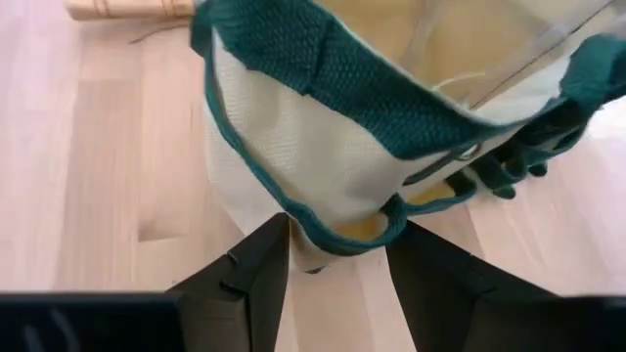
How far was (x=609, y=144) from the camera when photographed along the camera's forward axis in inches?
10.98

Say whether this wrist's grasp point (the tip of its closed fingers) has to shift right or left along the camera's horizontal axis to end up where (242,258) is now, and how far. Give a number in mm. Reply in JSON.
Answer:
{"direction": "left", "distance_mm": 27}

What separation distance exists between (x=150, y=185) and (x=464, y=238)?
226 mm

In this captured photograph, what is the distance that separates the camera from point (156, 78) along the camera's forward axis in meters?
0.247

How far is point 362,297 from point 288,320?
50 millimetres

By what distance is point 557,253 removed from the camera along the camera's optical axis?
235 mm

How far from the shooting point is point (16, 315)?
0.034m

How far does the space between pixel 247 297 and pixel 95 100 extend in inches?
9.55

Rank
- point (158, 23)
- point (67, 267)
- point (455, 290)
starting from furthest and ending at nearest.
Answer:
point (158, 23), point (67, 267), point (455, 290)

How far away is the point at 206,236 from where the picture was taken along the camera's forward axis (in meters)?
0.208

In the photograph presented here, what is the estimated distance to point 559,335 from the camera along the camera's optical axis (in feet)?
0.133

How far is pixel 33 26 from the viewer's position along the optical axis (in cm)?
25.0

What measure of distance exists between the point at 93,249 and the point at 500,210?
286mm

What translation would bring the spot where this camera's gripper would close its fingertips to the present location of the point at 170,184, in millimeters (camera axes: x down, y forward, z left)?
(-13, 108, 108)

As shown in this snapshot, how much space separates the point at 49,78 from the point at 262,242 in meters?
0.257

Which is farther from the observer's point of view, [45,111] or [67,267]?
[45,111]

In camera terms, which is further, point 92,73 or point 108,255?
point 92,73

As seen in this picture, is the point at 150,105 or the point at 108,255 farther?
the point at 150,105

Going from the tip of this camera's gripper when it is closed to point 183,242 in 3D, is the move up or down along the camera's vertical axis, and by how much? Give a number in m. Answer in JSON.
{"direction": "down", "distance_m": 0.024}

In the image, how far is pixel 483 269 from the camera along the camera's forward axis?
68 millimetres

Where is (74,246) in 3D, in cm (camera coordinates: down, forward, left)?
(4.4, 19.6, 14.8)

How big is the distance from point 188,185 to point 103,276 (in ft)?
0.243

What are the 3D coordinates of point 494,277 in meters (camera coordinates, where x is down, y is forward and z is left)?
(0.020, 0.064, -0.037)

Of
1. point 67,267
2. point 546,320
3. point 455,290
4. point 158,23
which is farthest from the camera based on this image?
point 158,23

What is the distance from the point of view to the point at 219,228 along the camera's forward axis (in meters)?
0.211

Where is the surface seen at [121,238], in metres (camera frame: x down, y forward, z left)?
(0.039, 0.201, 0.122)

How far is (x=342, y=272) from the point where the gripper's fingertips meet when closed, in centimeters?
11.2
